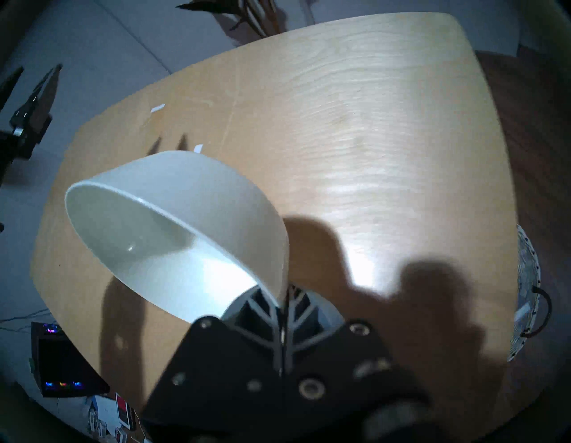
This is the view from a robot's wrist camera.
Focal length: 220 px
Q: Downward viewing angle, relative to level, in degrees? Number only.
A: 62
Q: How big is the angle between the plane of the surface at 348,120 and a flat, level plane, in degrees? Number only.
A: 0
